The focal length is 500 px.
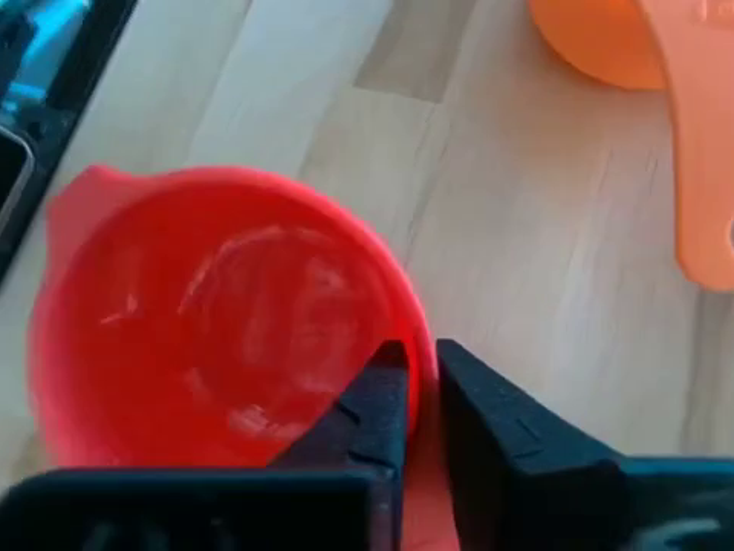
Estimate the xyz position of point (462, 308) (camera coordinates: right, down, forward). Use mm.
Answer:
(27, 9, 141)

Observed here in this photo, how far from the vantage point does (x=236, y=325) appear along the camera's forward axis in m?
0.122

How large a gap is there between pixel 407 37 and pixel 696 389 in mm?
138

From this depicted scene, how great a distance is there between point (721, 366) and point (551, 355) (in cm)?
4.1

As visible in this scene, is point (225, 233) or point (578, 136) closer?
point (225, 233)

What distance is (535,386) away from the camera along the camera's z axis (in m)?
0.132

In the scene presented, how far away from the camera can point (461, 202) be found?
0.149 metres

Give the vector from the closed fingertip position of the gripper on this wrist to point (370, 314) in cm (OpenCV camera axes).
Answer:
(-1.1, -1.0, 0.8)

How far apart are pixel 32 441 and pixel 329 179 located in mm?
128

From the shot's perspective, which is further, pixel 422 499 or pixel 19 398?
pixel 19 398

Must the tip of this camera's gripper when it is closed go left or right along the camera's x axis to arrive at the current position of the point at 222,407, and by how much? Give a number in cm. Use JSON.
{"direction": "left", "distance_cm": 4.8}

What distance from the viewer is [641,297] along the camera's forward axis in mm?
132

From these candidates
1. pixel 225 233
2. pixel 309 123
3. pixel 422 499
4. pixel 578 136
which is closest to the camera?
pixel 422 499

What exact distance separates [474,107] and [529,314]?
2.66 inches

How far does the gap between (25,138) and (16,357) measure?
0.078 metres

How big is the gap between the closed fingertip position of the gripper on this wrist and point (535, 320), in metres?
0.044

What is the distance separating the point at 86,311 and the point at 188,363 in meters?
0.027

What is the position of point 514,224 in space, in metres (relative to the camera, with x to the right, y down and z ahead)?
(0.043, -0.015, 0.144)

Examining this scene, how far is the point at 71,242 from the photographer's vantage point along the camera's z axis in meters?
0.097

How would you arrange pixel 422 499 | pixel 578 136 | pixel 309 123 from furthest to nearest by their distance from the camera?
pixel 309 123 > pixel 578 136 > pixel 422 499

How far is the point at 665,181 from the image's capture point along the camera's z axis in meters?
0.138

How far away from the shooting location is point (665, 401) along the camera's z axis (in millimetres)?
124

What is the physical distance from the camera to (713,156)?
0.091 meters

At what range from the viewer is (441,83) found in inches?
6.33

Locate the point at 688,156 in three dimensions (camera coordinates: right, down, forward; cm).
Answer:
(6.1, -2.2, 9.2)

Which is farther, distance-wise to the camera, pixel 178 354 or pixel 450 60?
pixel 450 60

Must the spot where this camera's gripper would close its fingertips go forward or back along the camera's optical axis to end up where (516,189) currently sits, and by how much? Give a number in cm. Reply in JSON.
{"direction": "forward", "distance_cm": 3.8}
